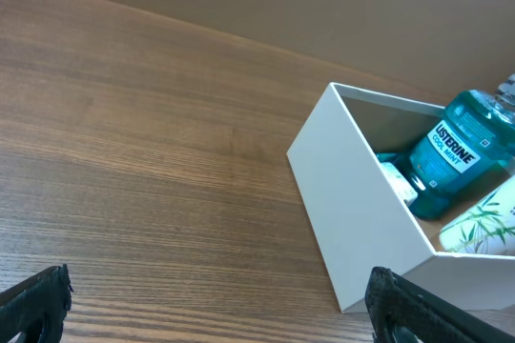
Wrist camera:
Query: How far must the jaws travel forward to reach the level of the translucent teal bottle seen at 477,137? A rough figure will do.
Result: 8 inches
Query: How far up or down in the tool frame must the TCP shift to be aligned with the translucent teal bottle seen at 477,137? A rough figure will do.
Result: down 1 inch
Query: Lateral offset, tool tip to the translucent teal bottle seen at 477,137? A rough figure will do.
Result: right 10 inches
